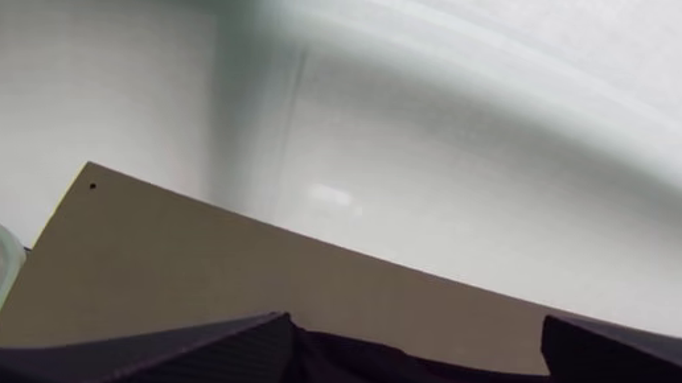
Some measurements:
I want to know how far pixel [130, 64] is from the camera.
0.416 m
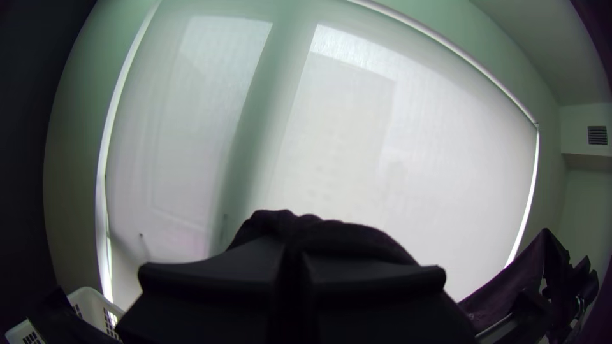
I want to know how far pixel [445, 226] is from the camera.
0.627 m
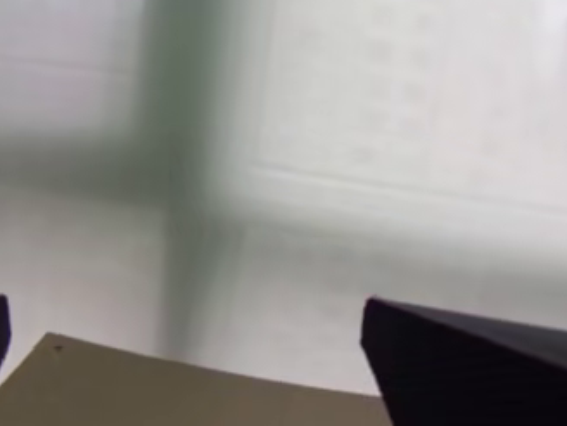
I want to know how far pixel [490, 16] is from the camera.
0.574 m
